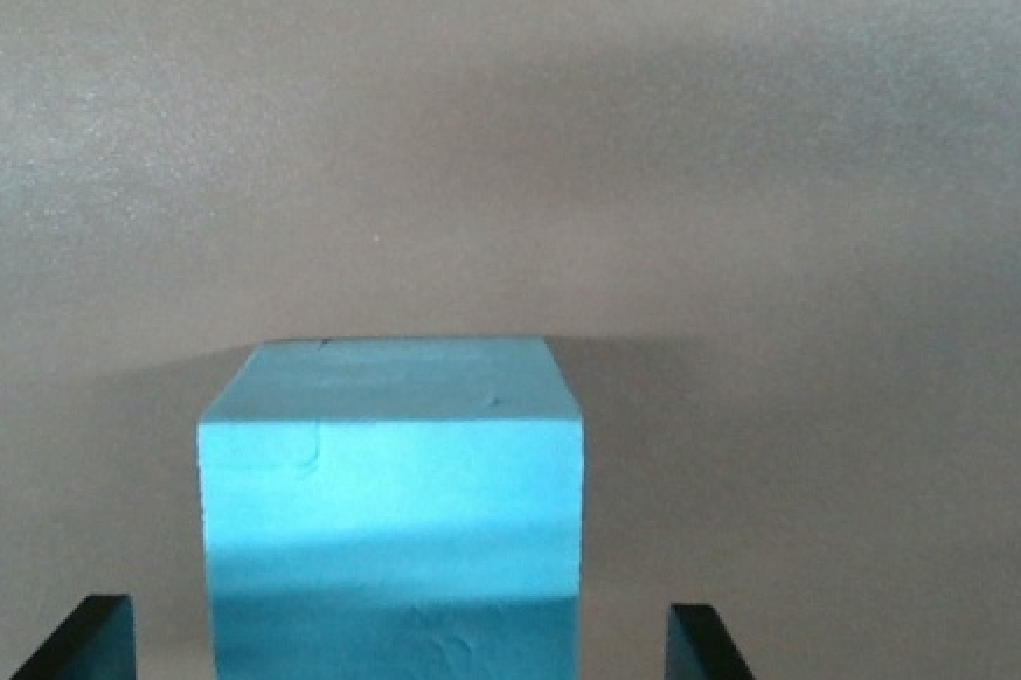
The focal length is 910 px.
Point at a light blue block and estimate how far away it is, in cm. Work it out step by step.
Pixel: (396, 505)
Endpoints: (203, 548), (579, 543)
Apparent size = sqrt((579 - 203)**2 + (548 - 543)**2) = 376 px
Real size ~ 6.0 cm
Depth = focal length * real size / apparent size = 910 * 6.0 / 376 = 14.5 cm
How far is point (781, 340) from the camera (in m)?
0.199
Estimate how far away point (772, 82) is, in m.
0.190
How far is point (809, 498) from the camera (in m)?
0.206
